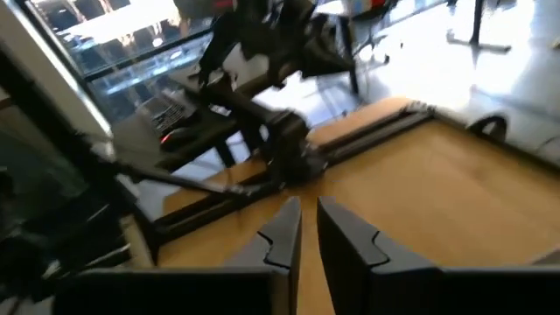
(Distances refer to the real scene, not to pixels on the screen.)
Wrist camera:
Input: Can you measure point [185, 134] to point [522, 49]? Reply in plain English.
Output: Looks like 3.2 m.
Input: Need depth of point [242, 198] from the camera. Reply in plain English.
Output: That's 0.6 m.
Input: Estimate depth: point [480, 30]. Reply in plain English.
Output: Maybe 3.1 m.
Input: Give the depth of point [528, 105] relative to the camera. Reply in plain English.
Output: Estimated at 1.9 m.
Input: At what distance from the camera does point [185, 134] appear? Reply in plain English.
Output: It's roughly 0.9 m from the lens.
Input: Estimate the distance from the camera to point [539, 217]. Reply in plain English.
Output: 0.4 m from the camera.
